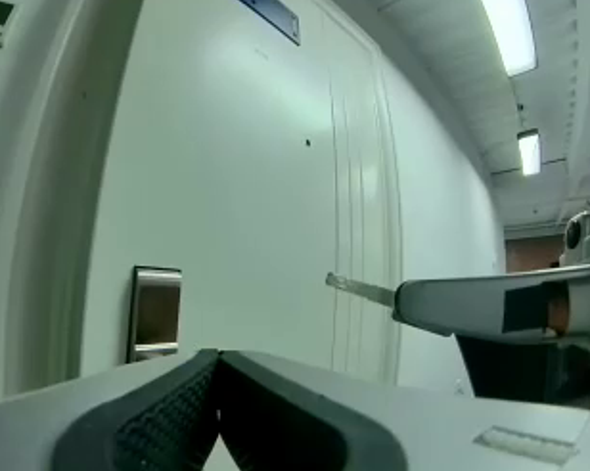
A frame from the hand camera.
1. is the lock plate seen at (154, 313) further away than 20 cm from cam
yes
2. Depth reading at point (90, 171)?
About 29.0 cm from the camera.
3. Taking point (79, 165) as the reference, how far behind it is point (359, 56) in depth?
Approximately 68.4 cm.
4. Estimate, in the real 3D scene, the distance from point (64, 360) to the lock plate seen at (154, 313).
They're about 13.0 cm apart.
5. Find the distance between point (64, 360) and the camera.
Point (64, 360) sits about 26.4 cm away.
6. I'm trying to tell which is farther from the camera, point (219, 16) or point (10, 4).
Point (219, 16) is the more distant one.
